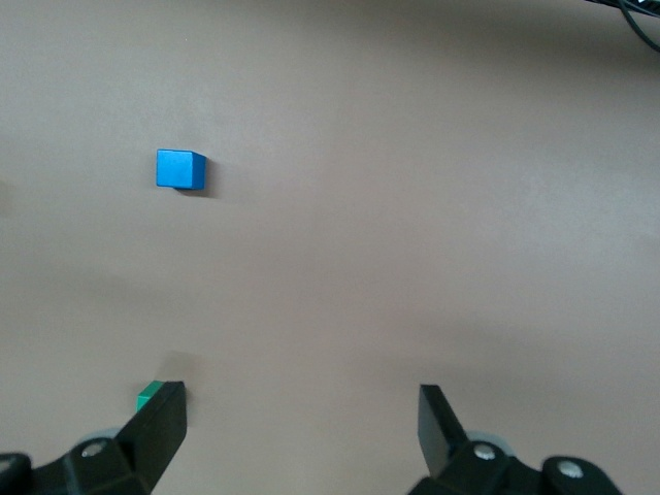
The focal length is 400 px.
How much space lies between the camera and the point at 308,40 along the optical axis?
1.810 feet

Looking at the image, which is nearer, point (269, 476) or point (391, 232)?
point (391, 232)

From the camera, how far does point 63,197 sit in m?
0.586

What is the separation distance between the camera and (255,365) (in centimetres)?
60.8

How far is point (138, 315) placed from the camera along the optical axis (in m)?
0.603

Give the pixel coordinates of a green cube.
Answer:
(150, 394)

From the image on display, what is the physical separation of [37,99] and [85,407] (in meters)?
0.471

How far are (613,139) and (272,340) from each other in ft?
1.865

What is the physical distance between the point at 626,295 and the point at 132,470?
677mm

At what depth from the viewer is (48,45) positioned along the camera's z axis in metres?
0.562

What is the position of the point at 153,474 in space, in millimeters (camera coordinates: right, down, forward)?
(-55, 69, 120)

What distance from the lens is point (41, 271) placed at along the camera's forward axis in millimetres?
600

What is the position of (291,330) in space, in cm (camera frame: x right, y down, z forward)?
(-6.2, 12.2, 60.0)

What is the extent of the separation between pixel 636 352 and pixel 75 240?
2.805ft

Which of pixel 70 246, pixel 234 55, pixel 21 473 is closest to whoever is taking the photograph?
pixel 21 473

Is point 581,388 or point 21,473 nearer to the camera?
point 21,473

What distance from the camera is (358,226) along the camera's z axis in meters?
0.580

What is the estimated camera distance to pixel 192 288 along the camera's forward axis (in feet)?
1.957
